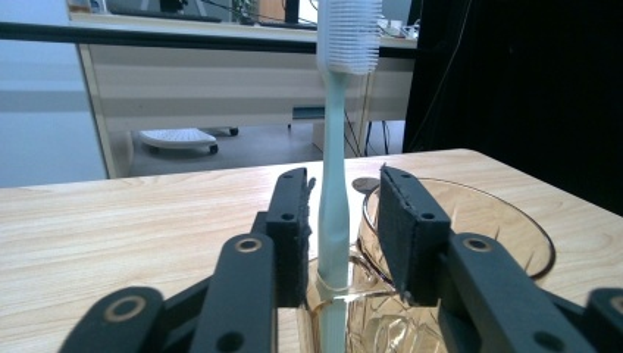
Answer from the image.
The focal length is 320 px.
### How far does the spot at (x=152, y=111) lie from the point of view of this shot?
[1] 2.87 m
[2] 1.33 m
[3] 1.96 m
[2]

### I'm wondering how far the spot at (x=152, y=111) is from the spot at (x=413, y=112).
[1] 1.15 m
[2] 0.53 m
[3] 2.50 m
[1]

### is the spot at (x=265, y=43) closer than 0.47 m to the camera
[1] No
[2] Yes
[1]

### What is the depth value of the spot at (x=68, y=177)?
[1] 1.30 m
[2] 1.94 m
[3] 0.88 m
[1]

### I want to know how far the spot at (x=497, y=250) is from the camera.
[1] 0.04 m
[2] 0.07 m
[2]

### At what distance from the camera does the spot at (x=413, y=112) appear?
[1] 3.09 m
[2] 1.47 m
[2]

### What depth does the camera see the spot at (x=99, y=87) at?
[1] 1.23 m
[2] 0.79 m
[1]

### Guess how far the spot at (x=130, y=66) is from the lens.
[1] 1.24 m
[2] 2.20 m
[1]

